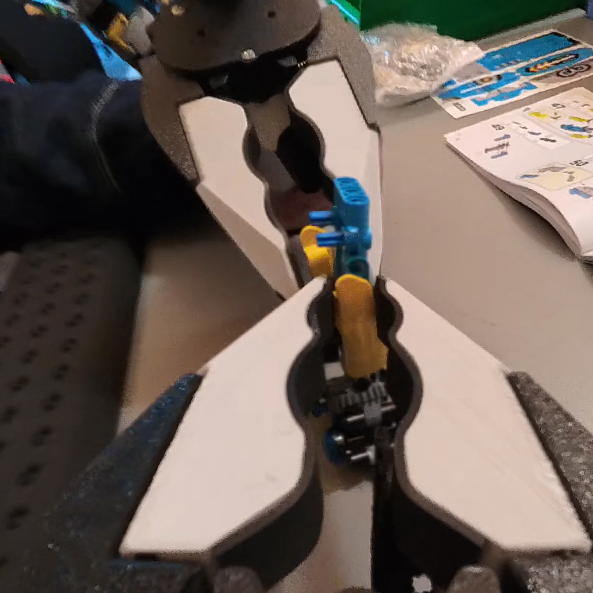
Give the depth of the surface at x=423, y=430 relative to the camera. Round it. Answer: Depth: 8 cm.
Give the depth of the surface at x=295, y=205 relative to the camera. Round it. Answer: Depth: 25 cm.
Give the depth of the surface at x=418, y=405 relative to the camera. Round it. Answer: Depth: 8 cm.
Give the depth of the surface at x=317, y=515 relative to the camera. Round it. Answer: Depth: 7 cm.
Give the depth of the surface at x=177, y=474 relative to the camera. Round it. Answer: Depth: 7 cm.
Give the depth of the surface at x=143, y=71 relative to the camera. Round it. Answer: Depth: 21 cm.
Between the surface at x=418, y=405 and the surface at x=177, y=474, what's the distance? Round it. Answer: The distance is about 4 cm.
